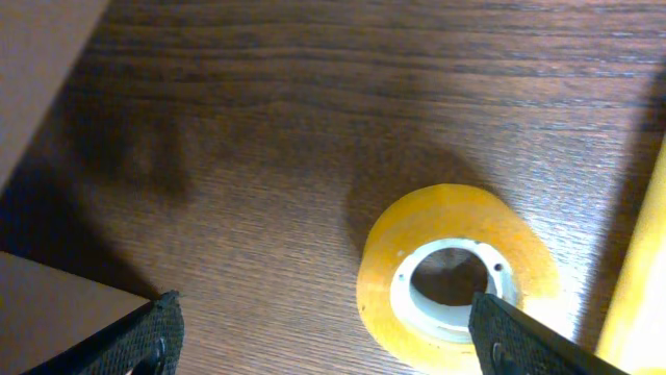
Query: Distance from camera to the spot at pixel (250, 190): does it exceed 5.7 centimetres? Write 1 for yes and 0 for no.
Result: 1
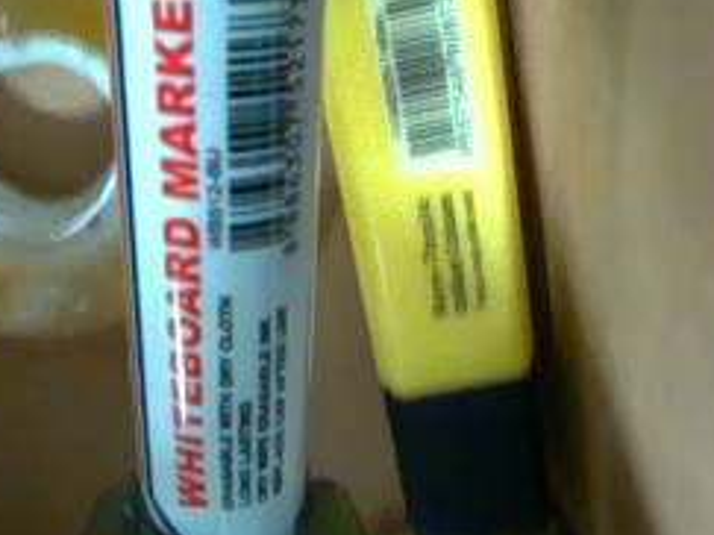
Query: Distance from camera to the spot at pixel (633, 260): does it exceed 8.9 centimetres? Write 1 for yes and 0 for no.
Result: 1
